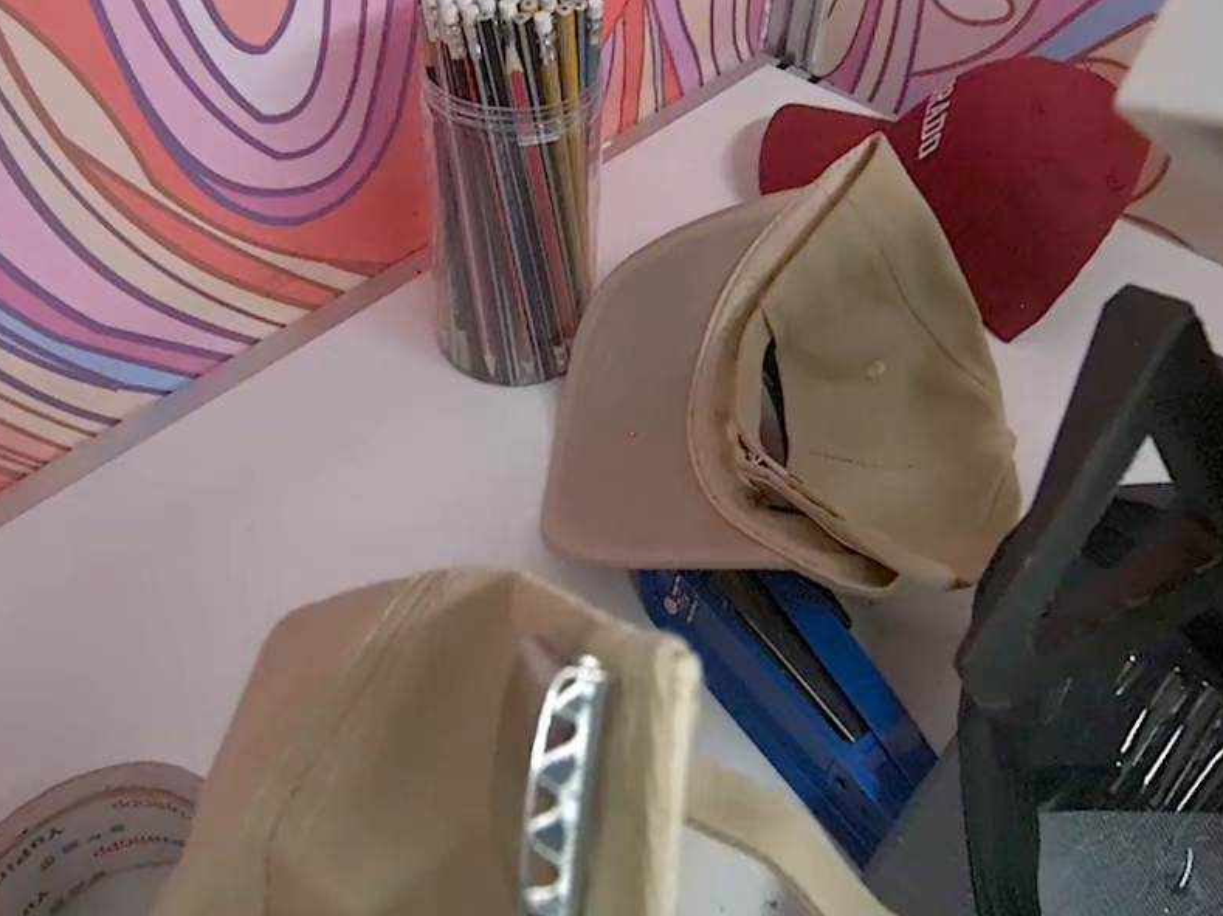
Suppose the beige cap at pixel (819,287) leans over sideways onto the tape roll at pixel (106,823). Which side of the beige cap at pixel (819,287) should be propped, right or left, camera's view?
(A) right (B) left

B

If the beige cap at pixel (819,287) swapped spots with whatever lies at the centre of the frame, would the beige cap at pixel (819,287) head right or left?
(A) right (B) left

B

